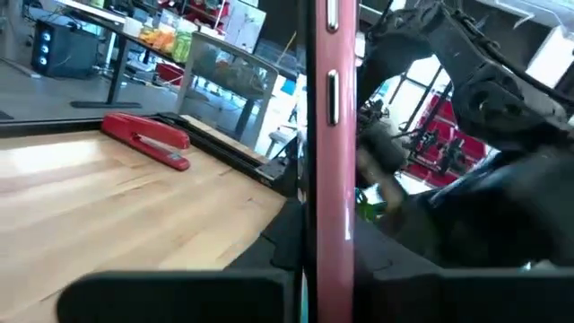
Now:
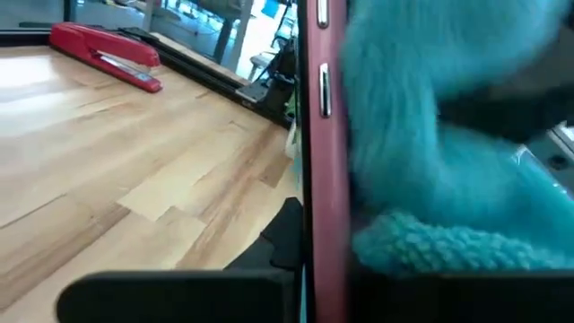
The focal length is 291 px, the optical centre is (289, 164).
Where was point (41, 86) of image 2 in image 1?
[88, 166]
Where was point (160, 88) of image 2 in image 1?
[187, 166]
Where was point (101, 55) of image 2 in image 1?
[140, 137]
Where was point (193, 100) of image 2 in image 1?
[216, 177]
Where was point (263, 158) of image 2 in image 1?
hidden
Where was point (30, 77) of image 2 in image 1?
[80, 158]
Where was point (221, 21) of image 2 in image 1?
[244, 99]
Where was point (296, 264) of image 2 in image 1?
on the gripper
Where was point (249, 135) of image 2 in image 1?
[265, 213]
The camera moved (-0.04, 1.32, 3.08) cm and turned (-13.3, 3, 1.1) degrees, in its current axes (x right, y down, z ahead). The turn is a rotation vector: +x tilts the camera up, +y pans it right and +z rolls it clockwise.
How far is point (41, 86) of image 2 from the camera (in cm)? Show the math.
Match in image 1: (88, 166)
Lens distortion: small
Without the rotation = (88, 166) rotated by (13.3, -3, -1.1) degrees = (59, 100)
Parallax in x = 59 - 41 = 18 px
Pixels from centre = 59 - 289 = -230 px
Depth = (focal length × move right - pixels from centre × move ahead) / parallax = (291 × (-0.04) - (-230) × 3.08) / 18 = (-11.64 - (-708.4)) / 18 = 696.76 / 18 = 38.7 cm
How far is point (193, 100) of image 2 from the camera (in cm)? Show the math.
Match in image 1: (216, 177)
Lens distortion: small
Without the rotation = (216, 177) rotated by (13.3, -3, -1.1) degrees = (198, 110)
Parallax in y = 110 - 100 = 10 px
Pixels from centre = 110 - 164 = -54 px
Depth = (focal length × move down - pixels from centre × move ahead) / parallax = (291 × 1.32 - (-54) × 3.08) / 10 = (384.12 - (-166.32)) / 10 = 550.44 / 10 = 55.0 cm
